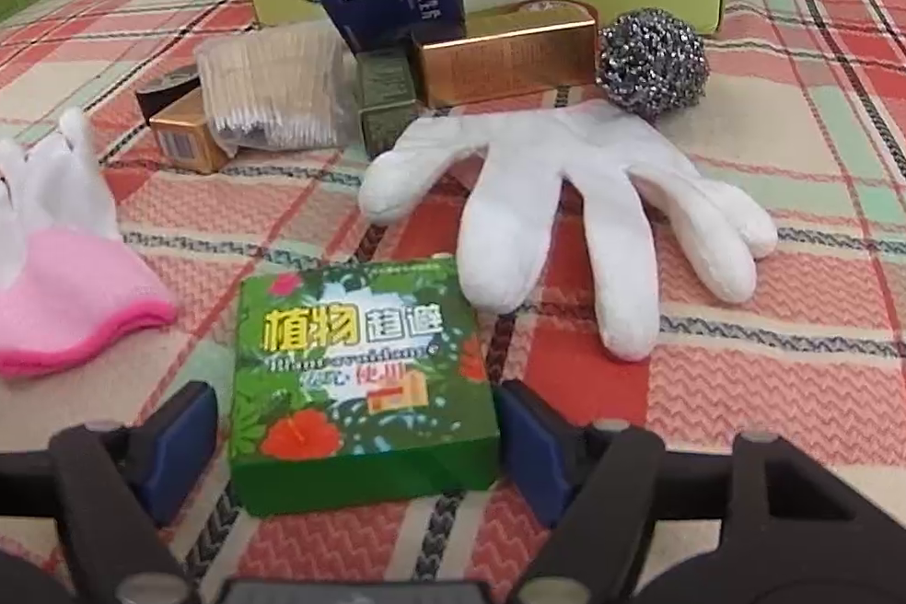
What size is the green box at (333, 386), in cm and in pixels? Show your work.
True size ≈ 5.2 cm
Edges: (232, 395), (486, 374)
Apparent size = √((486 − 232)² + (395 − 374)²) = 255 px
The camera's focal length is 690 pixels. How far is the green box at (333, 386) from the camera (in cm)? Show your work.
Distance from the camera = focal length × true size ÷ apparent size = 690 × 5.2 ÷ 255 = 14.1 cm
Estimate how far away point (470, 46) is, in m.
0.279
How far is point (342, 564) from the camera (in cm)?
13.5
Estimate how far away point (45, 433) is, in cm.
17.5
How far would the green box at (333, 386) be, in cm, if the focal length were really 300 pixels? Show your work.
Distance from the camera = focal length × true size ÷ apparent size = 300 × 5.2 ÷ 255 = 6.1 cm
